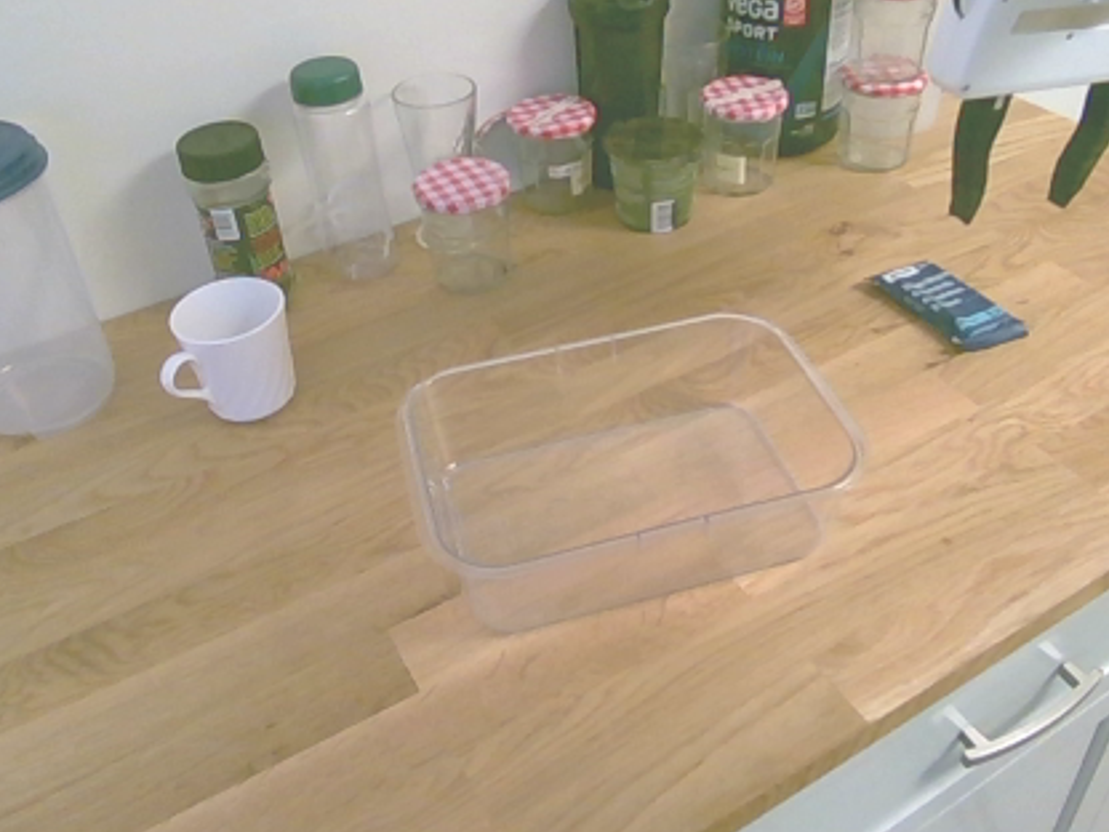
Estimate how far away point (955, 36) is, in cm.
62.3
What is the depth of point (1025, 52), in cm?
63.3
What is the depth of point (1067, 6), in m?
0.629
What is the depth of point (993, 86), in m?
0.640
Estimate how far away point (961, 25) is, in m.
0.618
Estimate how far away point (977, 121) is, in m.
0.671
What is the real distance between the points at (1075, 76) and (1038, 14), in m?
0.061
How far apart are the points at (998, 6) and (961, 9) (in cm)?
2.1
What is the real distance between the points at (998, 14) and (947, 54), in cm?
3.5
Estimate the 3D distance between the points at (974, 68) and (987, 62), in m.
0.010
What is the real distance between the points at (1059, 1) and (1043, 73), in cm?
4.4
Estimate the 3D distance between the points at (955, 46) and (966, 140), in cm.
8.4
